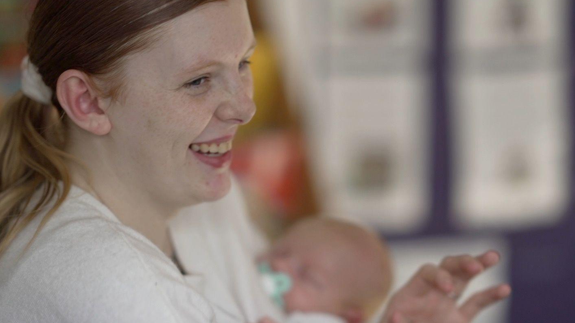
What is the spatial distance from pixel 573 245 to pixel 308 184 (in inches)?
54.0

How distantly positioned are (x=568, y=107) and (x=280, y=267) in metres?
1.77

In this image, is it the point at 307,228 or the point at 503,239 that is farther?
the point at 503,239

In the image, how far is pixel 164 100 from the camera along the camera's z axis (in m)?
0.86

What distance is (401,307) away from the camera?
1.16 m

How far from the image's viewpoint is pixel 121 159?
924mm

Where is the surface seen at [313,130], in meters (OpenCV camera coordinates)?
(0.09, -0.11, 2.55)

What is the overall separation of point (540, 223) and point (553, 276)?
23 cm

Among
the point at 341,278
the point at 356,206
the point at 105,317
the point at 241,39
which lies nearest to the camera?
the point at 105,317

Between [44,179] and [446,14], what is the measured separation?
1.98 meters

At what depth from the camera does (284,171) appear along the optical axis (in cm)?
204

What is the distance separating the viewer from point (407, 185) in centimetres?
271

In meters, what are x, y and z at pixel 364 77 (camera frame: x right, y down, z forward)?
(0.28, -0.31, 2.59)

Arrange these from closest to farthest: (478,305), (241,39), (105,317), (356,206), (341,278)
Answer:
(105,317) → (241,39) → (478,305) → (341,278) → (356,206)

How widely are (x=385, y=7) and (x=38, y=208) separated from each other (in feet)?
6.26

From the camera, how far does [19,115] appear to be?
3.28 ft

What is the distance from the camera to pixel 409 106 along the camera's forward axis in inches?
104

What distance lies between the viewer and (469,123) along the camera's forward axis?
2.69 meters

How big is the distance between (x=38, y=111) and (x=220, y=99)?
11.4 inches

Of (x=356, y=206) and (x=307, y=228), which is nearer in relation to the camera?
(x=307, y=228)

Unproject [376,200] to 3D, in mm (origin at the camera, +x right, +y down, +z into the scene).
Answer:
(335, 148, 2690)

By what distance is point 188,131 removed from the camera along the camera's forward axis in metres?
0.89

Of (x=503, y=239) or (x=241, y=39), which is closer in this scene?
(x=241, y=39)
